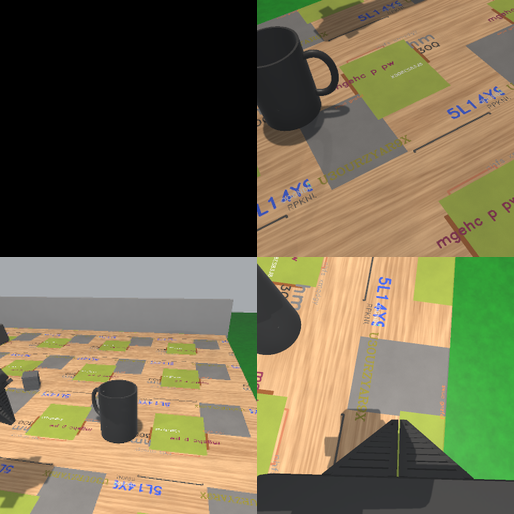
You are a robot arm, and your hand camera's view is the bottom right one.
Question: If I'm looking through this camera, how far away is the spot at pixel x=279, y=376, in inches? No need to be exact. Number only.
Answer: 10

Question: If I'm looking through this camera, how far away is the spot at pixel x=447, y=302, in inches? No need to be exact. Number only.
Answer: 11

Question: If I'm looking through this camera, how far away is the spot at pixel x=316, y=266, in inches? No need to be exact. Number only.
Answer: 12

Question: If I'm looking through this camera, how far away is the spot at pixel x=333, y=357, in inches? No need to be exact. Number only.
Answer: 11

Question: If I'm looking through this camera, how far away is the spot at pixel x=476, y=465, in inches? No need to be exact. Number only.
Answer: 33

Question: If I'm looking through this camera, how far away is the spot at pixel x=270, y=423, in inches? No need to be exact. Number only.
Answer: 10

